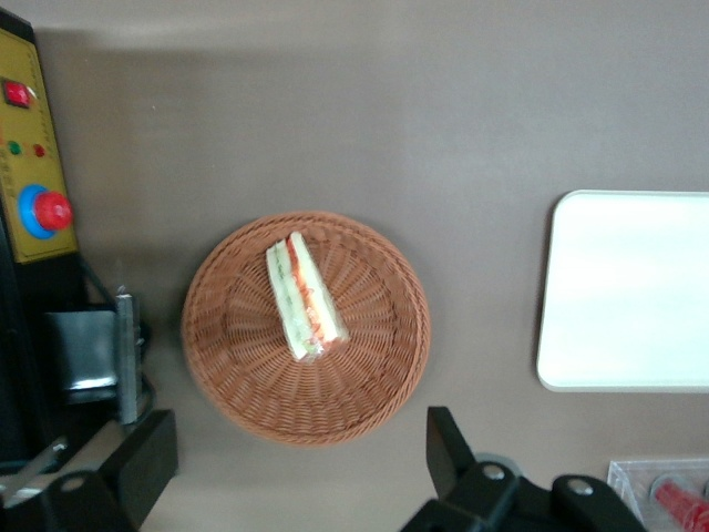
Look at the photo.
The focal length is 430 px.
Measured in 3D, the distance from the red button at pixel <44, 211> to the sandwich at pixel <299, 302> is 11.2 inches.
The camera is separated from the cream tray at pixel <632, 288> by 22.3 inches.
Weighing the round reddish-brown wicker basket at pixel <222, 377> against the point at <147, 473> for camera distance, the nearer is the point at <147, 473>.
The estimated depth of the sandwich at pixel <299, 302> from the camera is 17.9 inches.
The real-world distance between the cream tray at pixel <632, 288> and the round reddish-brown wicker basket at pixel <222, 377> is approximately 21.5 inches.
Of the red button at pixel <44, 211> and the point at <293, 368>, the lower depth value goes to the red button at pixel <44, 211>.
